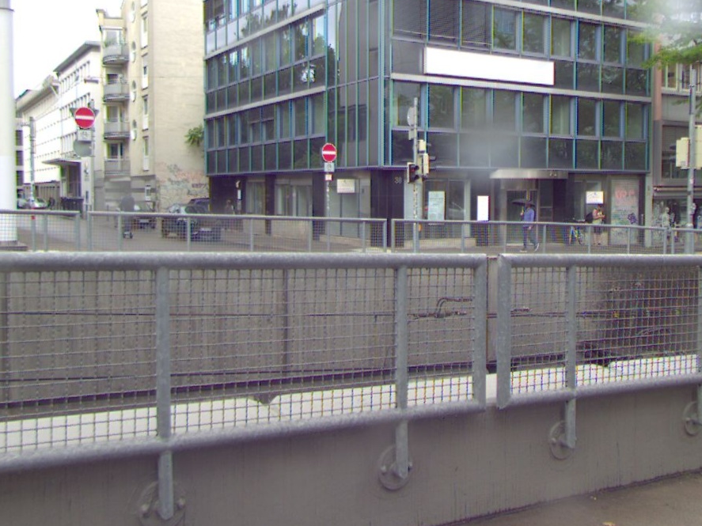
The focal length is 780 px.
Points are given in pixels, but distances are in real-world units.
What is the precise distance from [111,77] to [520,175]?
37064mm

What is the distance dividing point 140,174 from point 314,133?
106ft

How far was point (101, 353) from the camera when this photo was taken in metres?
10.5

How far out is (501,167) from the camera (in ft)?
98.3

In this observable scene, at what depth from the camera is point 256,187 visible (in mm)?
38695

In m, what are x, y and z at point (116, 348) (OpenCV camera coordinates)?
(-3.21, 1.12, 10.68)

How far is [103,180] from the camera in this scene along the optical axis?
65985mm

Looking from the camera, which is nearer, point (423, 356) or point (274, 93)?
point (423, 356)

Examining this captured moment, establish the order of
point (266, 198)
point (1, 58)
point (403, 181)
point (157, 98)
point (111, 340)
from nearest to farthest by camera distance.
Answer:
point (111, 340) < point (1, 58) < point (403, 181) < point (266, 198) < point (157, 98)

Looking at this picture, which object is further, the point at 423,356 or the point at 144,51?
the point at 144,51

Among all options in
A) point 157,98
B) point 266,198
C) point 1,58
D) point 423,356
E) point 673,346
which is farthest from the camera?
point 157,98

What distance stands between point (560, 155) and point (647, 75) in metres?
6.82

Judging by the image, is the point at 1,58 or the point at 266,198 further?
the point at 266,198

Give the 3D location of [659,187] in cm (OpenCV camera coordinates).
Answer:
(1424, -339, 3602)

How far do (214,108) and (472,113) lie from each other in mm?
15715

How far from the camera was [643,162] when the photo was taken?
114 feet

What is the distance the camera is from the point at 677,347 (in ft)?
14.3

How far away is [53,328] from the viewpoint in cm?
1016

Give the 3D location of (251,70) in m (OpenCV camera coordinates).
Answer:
(-4.74, -8.79, 36.56)

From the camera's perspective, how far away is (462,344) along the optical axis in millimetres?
13869

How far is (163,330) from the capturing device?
35.8 feet

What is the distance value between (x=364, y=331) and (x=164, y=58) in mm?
44127

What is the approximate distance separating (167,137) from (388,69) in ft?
96.7
